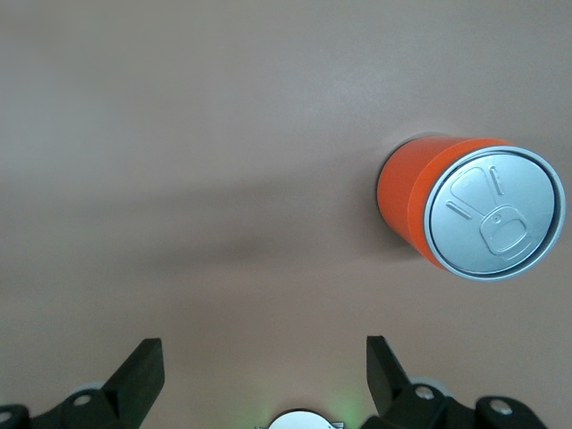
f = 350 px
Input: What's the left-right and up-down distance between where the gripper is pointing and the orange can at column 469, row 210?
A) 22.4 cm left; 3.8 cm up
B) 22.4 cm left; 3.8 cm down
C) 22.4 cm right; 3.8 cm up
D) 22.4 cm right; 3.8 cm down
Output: C)
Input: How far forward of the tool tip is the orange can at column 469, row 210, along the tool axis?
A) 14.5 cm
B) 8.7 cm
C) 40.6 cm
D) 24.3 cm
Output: D)
